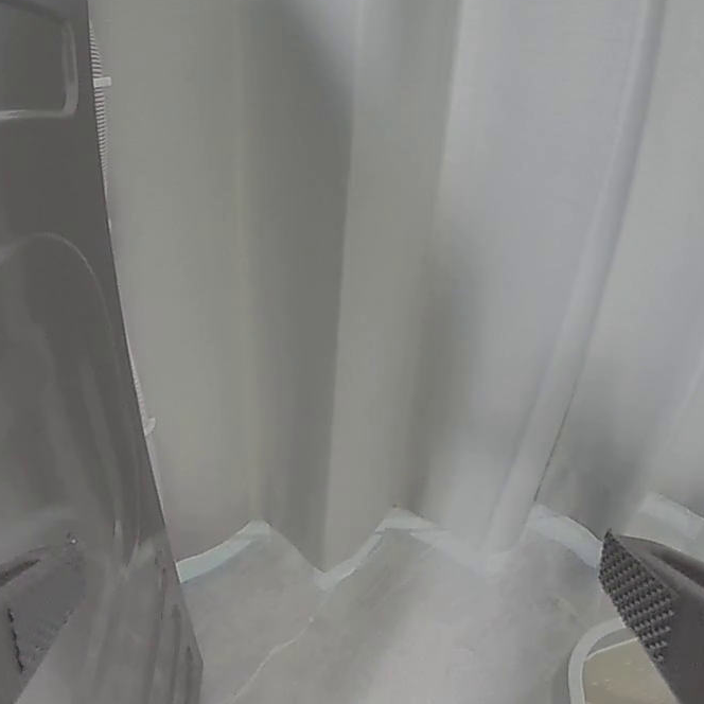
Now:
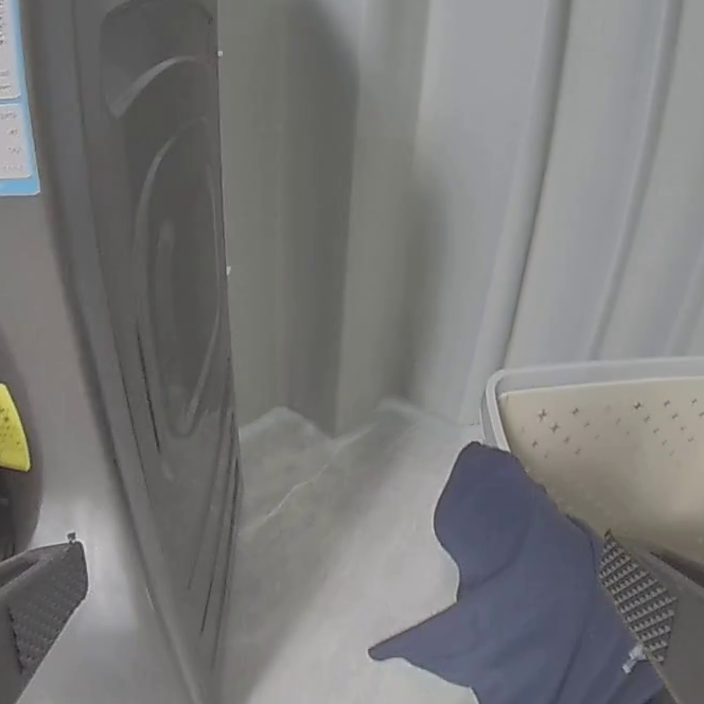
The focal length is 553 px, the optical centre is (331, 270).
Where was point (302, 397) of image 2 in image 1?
[281, 518]
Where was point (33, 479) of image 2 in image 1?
out of view
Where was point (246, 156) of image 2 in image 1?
[184, 223]
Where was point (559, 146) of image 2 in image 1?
[638, 198]
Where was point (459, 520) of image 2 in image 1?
out of view
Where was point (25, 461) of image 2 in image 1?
out of view
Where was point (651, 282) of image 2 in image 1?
out of view
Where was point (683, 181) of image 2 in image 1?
out of view
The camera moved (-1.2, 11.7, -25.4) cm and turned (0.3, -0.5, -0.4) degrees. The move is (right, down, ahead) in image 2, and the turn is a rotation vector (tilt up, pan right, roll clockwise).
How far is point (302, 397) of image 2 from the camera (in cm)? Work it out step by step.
Match in image 1: (281, 518)
Lens distortion: too large to triangulate
Depth ≈ 95.4 cm
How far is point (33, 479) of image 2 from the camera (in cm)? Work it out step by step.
Match in image 1: out of view, so can't triangulate
Depth ≈ 26.5 cm
